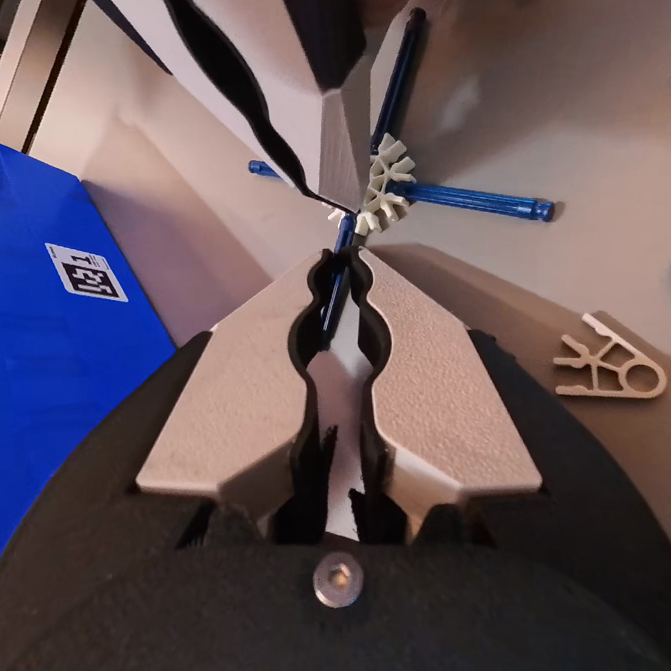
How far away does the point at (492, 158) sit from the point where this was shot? Close to 4.9 in.
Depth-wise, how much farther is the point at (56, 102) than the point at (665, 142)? By about 8.9 in.
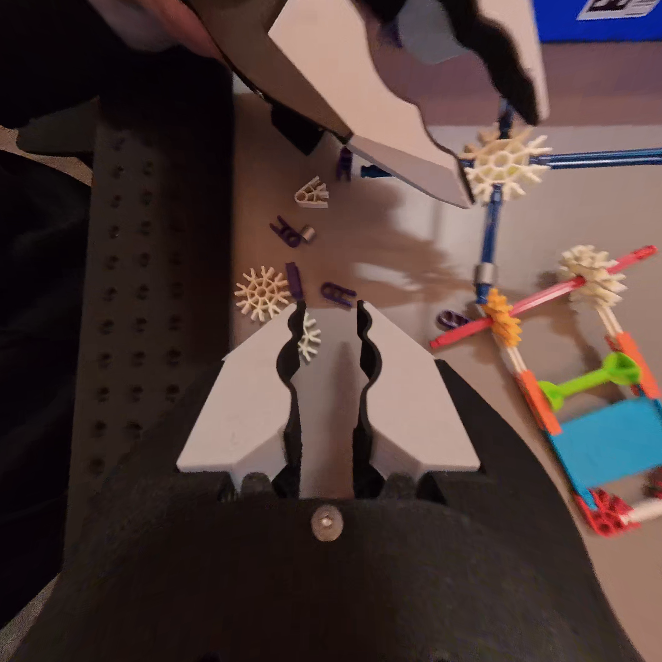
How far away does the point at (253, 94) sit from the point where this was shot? Close to 8.4 in.
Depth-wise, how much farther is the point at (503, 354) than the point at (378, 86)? By about 3.0 in.
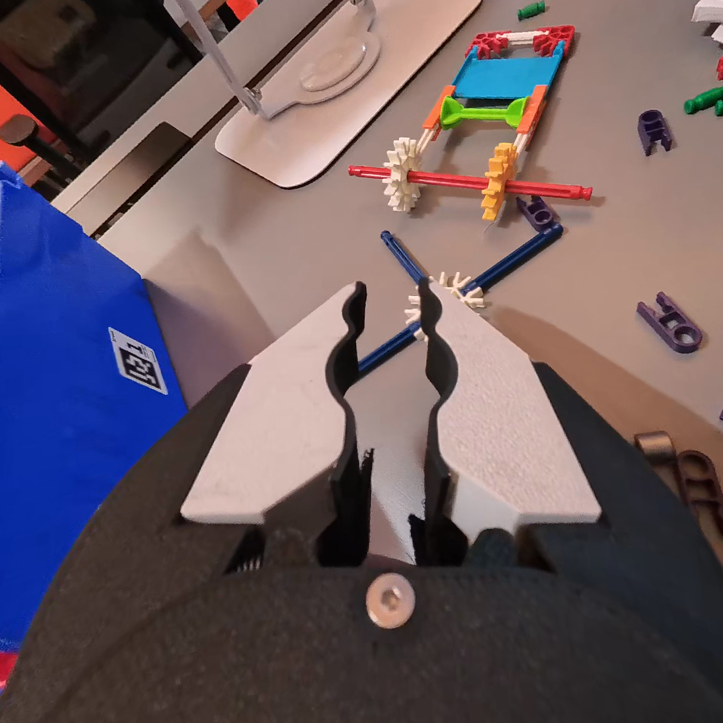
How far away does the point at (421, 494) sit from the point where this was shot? Close to 6.3 in.
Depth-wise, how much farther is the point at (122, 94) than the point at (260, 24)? By about 25.9 in.
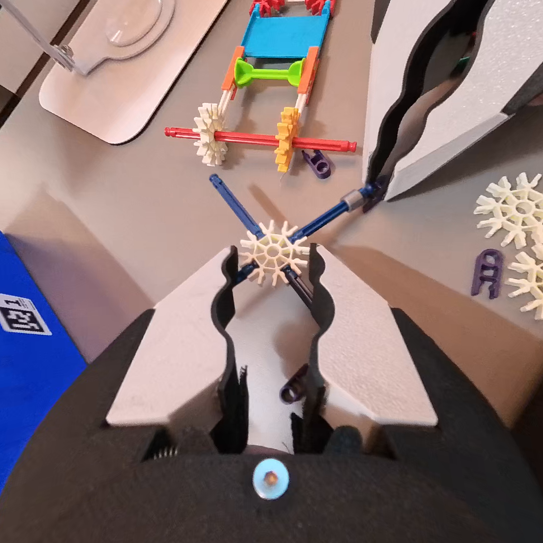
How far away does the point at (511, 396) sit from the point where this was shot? Close to 5.0 in.
